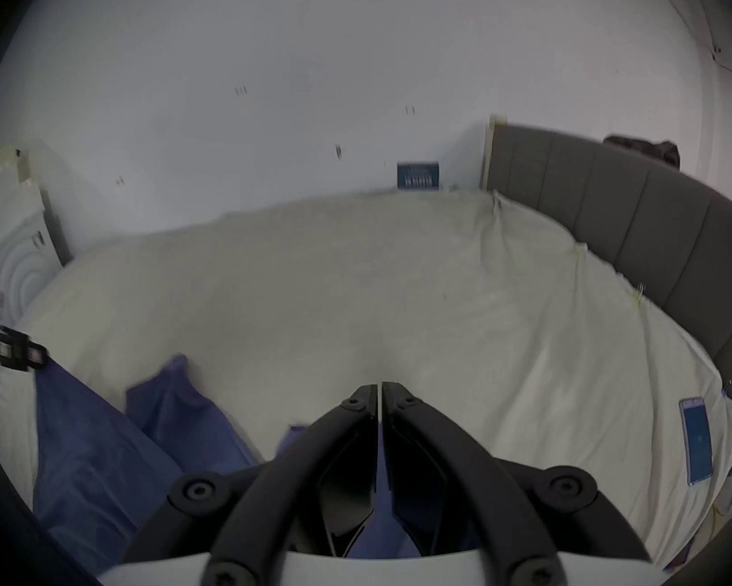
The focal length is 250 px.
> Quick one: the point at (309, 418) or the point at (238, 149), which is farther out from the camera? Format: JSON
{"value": "point at (238, 149)"}
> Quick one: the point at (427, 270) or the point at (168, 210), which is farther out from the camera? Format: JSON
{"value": "point at (168, 210)"}
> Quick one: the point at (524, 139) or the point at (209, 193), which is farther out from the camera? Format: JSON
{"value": "point at (209, 193)"}
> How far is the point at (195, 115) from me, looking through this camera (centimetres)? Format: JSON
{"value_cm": 63.9}
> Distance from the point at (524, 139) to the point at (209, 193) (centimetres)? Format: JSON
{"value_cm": 114.3}
